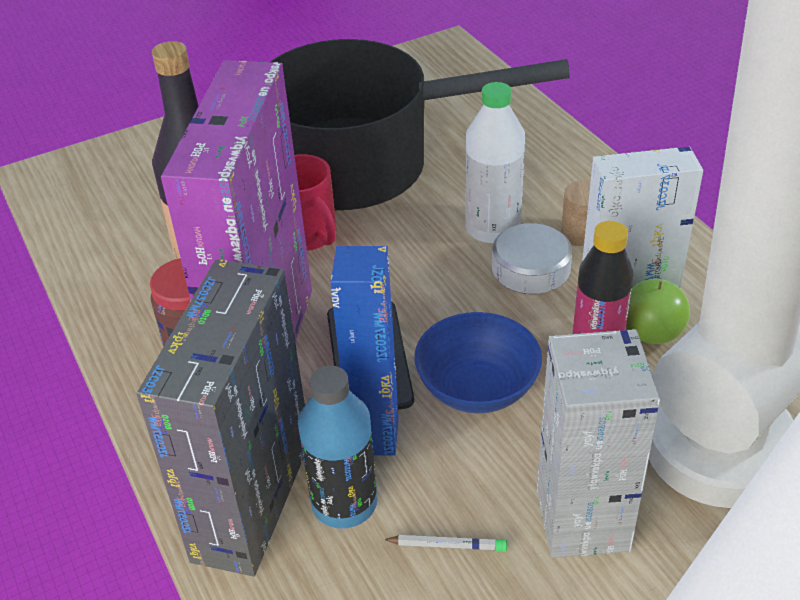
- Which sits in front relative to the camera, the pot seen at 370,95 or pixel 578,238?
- pixel 578,238
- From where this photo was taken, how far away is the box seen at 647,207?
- roughly 100.0 cm
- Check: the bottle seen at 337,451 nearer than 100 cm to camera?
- yes
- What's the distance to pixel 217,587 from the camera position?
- roughly 87.1 cm
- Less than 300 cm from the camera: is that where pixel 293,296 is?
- yes
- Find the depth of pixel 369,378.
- roughly 89.4 cm
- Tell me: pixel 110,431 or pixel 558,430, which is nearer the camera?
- pixel 558,430
